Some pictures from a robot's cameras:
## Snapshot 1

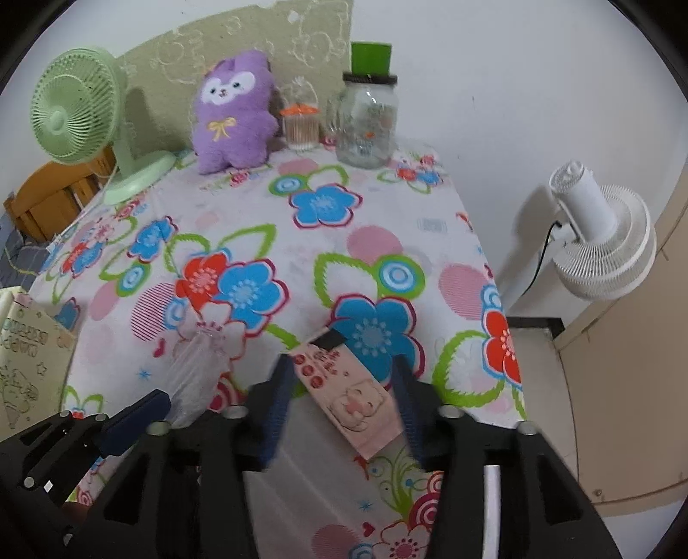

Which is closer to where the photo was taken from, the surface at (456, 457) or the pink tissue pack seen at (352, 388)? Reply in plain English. Between the pink tissue pack seen at (352, 388) and the surface at (456, 457), the nearer to the camera turns out to be the surface at (456, 457).
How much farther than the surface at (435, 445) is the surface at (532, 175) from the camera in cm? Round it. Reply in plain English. Compared with the surface at (435, 445), the surface at (532, 175) is farther from the lens by 39 centimeters.
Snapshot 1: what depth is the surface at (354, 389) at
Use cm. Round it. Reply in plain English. From the lens, the surface at (354, 389) is about 17 centimeters away.
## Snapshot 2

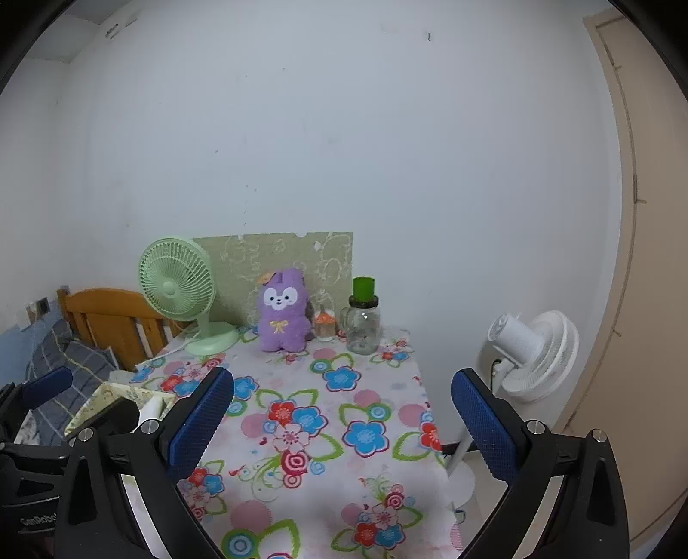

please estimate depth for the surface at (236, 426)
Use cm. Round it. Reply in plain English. The depth of the surface at (236, 426) is 43 centimeters.
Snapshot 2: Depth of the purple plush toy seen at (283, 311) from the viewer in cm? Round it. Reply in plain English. The camera is separated from the purple plush toy seen at (283, 311) by 67 centimeters.
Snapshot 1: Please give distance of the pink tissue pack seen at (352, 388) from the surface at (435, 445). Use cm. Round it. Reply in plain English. The distance of the pink tissue pack seen at (352, 388) from the surface at (435, 445) is about 11 centimeters.
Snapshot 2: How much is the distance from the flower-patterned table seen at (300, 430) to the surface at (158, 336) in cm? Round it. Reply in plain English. The Euclidean distance from the flower-patterned table seen at (300, 430) to the surface at (158, 336) measures 75 centimeters.
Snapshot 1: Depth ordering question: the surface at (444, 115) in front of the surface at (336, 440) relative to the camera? no
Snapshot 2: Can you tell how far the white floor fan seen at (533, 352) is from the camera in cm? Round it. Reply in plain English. From where the picture was taken, the white floor fan seen at (533, 352) is about 59 centimeters away.
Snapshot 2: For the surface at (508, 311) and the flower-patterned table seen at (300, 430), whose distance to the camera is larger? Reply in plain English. Given the surface at (508, 311) and the flower-patterned table seen at (300, 430), the farther one from the lens is the surface at (508, 311).
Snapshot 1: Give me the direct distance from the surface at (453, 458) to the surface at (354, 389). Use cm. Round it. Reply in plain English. The surface at (453, 458) and the surface at (354, 389) are 12 centimeters apart.
